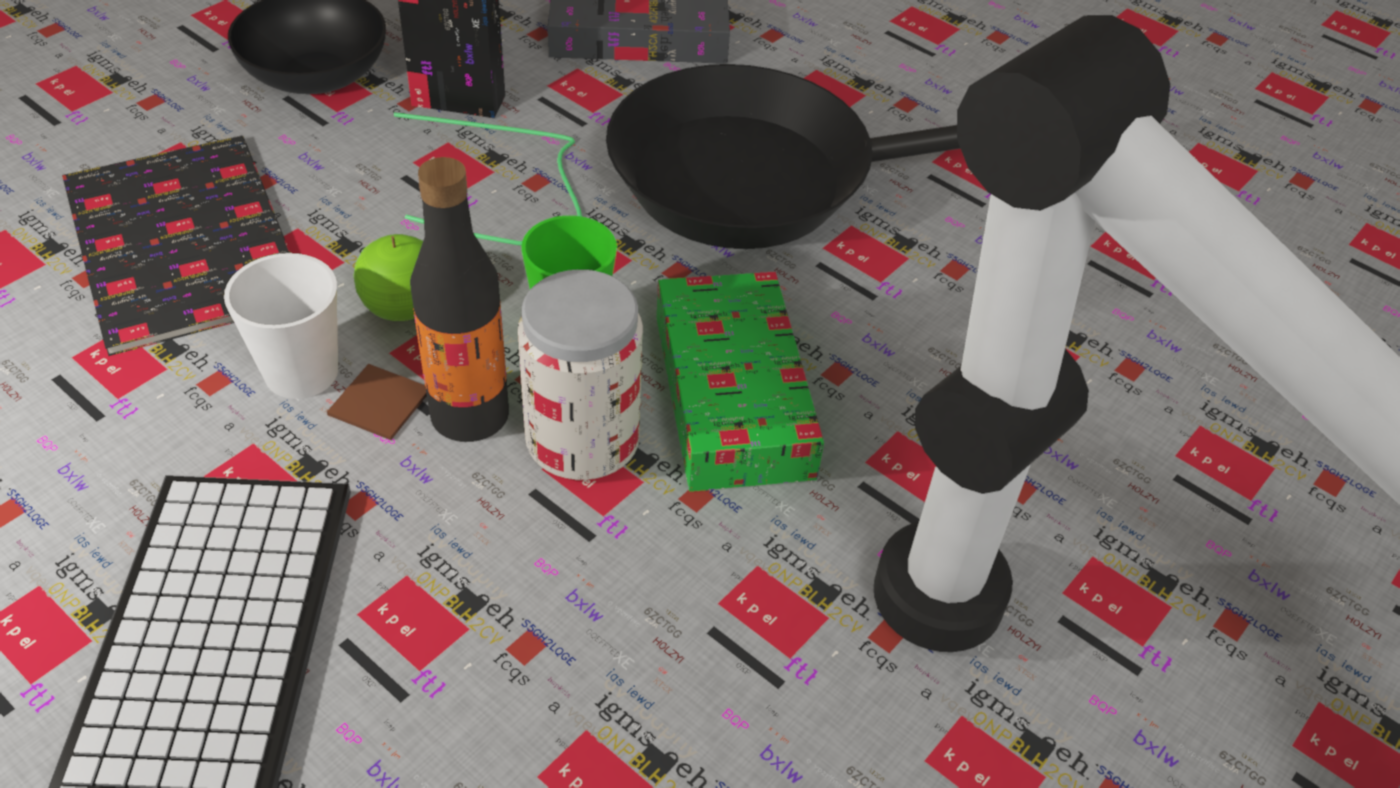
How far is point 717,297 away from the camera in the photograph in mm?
1036

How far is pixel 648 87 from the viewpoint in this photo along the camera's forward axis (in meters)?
1.226

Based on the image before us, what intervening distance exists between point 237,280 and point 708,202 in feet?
1.375

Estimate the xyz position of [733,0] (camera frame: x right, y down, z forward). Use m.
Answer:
(0.036, -0.426, 1.415)

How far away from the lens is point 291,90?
1.226 meters

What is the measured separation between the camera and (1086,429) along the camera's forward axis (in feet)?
3.355

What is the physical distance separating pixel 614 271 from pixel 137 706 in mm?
510

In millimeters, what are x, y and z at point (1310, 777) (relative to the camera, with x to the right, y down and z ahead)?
(389, 244, 832)

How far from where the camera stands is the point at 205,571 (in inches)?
34.38

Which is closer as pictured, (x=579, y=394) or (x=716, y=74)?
(x=579, y=394)

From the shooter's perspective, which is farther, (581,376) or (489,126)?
(489,126)

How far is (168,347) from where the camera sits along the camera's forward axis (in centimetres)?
102.9

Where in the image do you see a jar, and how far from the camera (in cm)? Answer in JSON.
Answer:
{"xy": [581, 373], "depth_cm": 87.1}

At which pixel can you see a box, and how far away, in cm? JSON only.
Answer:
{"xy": [737, 382], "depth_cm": 97.5}

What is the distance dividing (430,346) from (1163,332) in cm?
60.9

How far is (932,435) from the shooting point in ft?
2.494

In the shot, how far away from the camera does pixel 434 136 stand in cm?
122.7

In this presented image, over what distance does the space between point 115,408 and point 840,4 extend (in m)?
0.855

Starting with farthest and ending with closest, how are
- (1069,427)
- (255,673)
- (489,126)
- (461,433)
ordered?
(489,126)
(461,433)
(255,673)
(1069,427)
